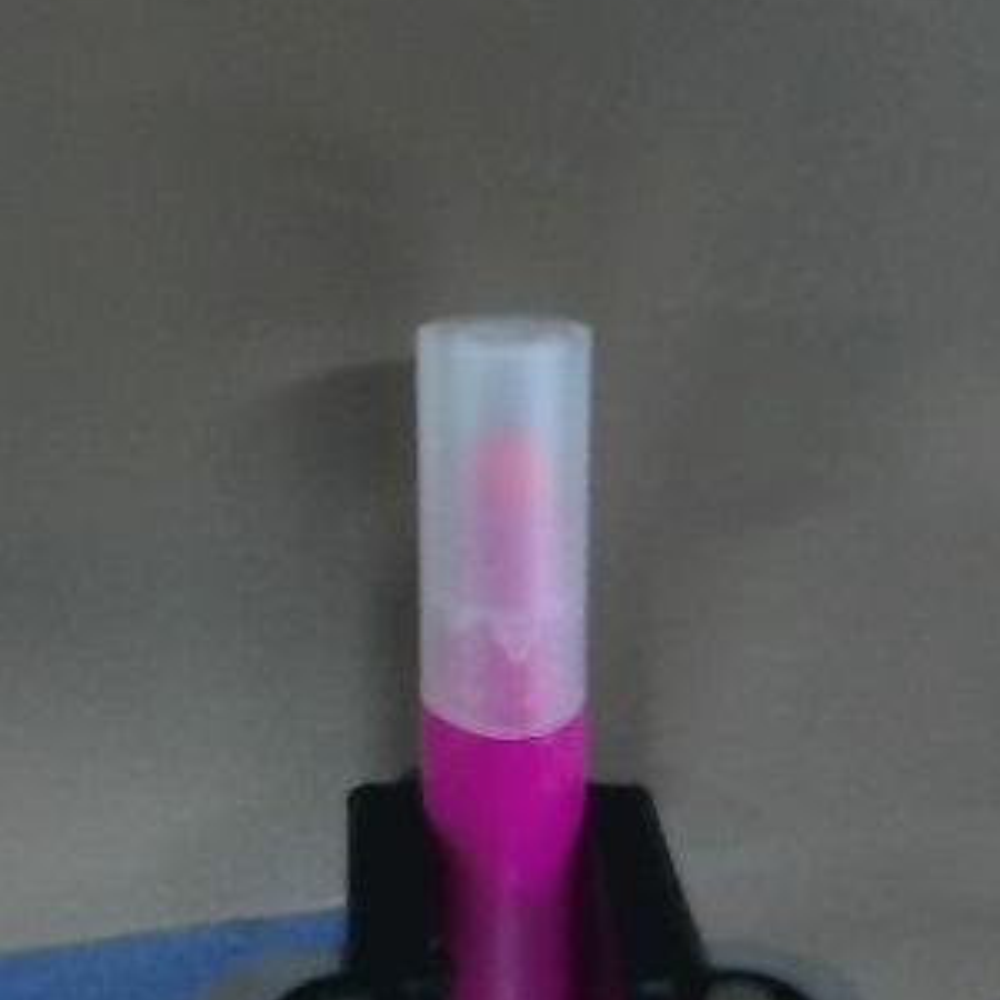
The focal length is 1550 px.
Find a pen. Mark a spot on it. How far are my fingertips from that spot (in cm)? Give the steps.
Where the fingertips would meet: at (498, 880), depth ≈ 16.0 cm
Pen: at (498, 385), depth ≈ 13.7 cm
Ahead = object depth - fingertip depth = 13.7 - 16.0 = -2.3 cm
Right of the fingertips ≈ -0.2 cm
Down from the fingertips ≈ -5.2 cm
Distance = sqrt(ahead^2 + right^2 + down^2) = sqrt((-2.3)^2 + (-0.2)^2 + (-5.2)^2) = 5.7 cm
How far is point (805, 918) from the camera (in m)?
0.16
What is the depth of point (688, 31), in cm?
14.9
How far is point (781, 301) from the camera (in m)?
0.15
